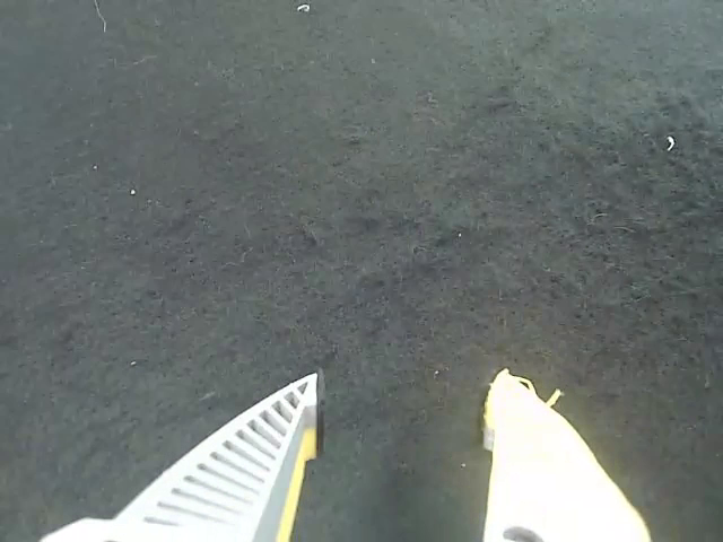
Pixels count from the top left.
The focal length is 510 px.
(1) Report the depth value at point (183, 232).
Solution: 0.187 m
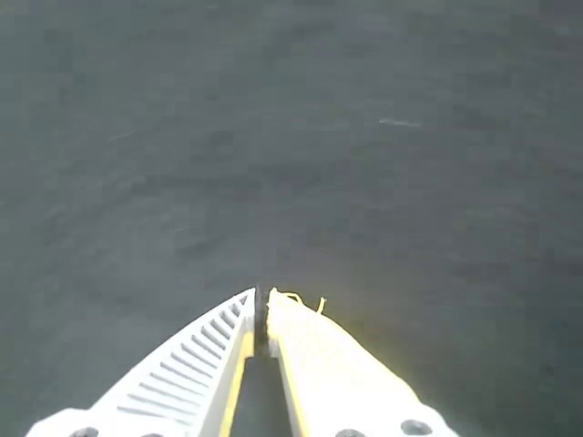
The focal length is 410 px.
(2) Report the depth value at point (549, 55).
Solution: 0.146 m
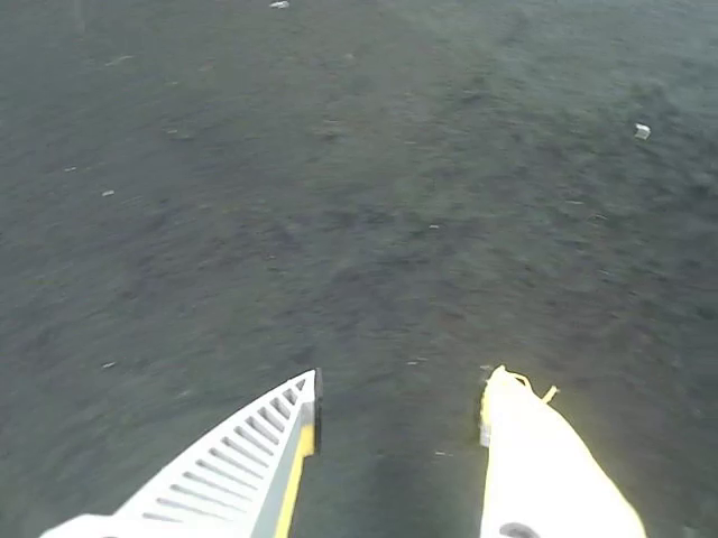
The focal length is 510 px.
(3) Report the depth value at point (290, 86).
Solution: 0.212 m
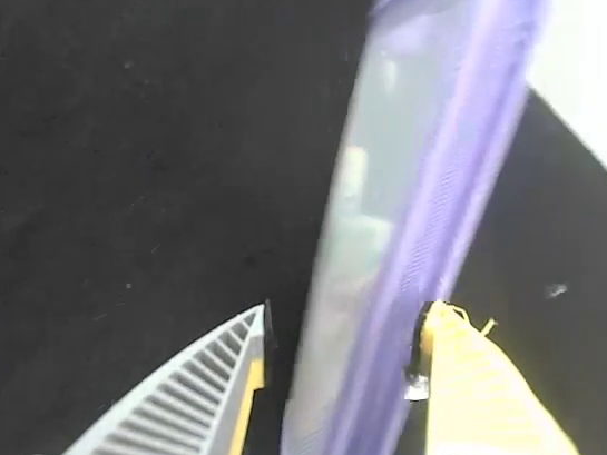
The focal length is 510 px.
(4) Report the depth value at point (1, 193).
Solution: 0.215 m
